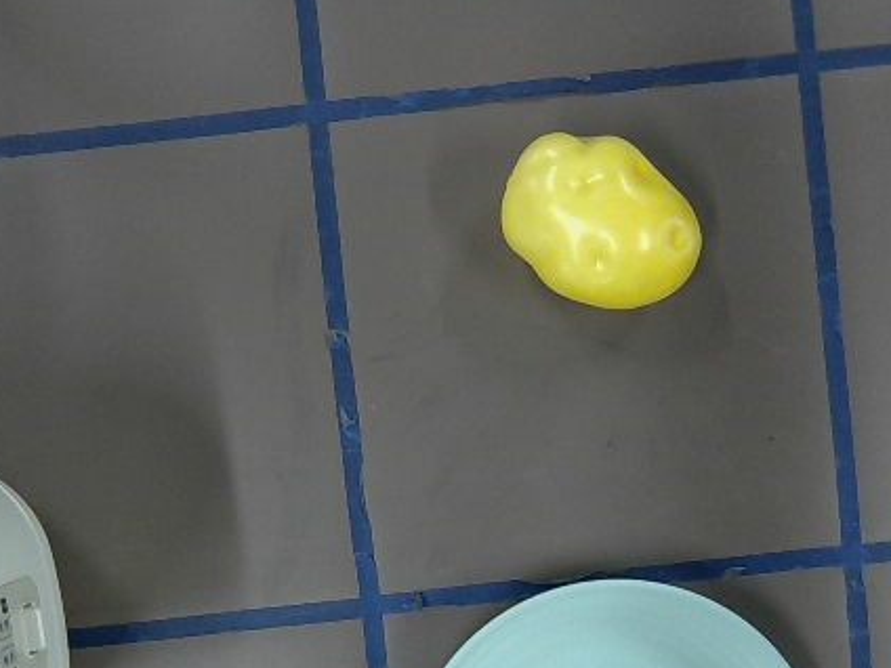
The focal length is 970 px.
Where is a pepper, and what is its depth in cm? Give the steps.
Location: (602, 223)
Opposite edges: (525, 150), (668, 293)
Apparent size = √((668 − 525)² + (293 − 150)²) = 202 px
Physical size ≈ 9.1 cm
Distance = focal length × physical size ÷ apparent size = 970 × 9.1 ÷ 202 = 43.7 cm
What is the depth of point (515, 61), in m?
0.468
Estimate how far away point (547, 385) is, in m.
0.476
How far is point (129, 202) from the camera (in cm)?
46.9
